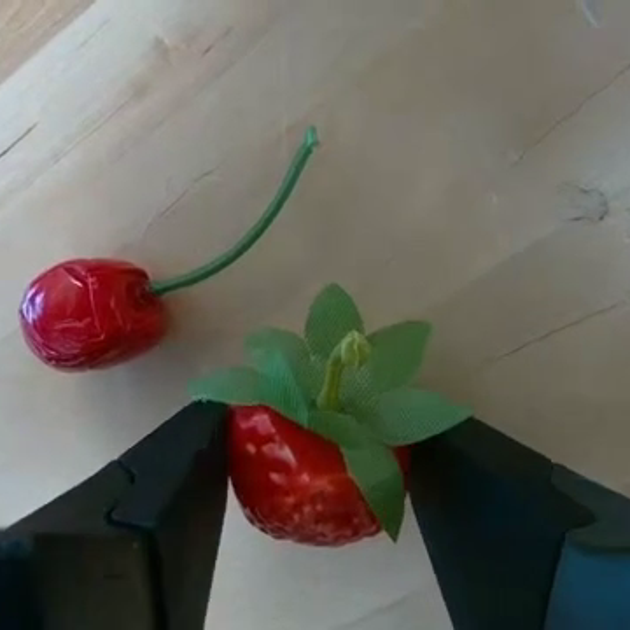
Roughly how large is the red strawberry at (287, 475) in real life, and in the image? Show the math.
Actual span ≈ 2.5 cm
Endpoints: (250, 407), (326, 545)
Span in pixels = √((326 − 250)² + (545 − 407)²) = 158 px
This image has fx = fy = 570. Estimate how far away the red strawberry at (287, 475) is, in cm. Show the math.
Distance = focal length × actual span ÷ span in pixels = 570 × 2.5 ÷ 158 = 9.0 cm
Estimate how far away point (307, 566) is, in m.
0.12
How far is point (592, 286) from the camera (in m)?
0.10
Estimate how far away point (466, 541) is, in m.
0.08
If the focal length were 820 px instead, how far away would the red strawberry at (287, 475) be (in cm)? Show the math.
Distance = focal length × actual span ÷ span in pixels = 820 × 2.5 ÷ 158 = 13.0 cm
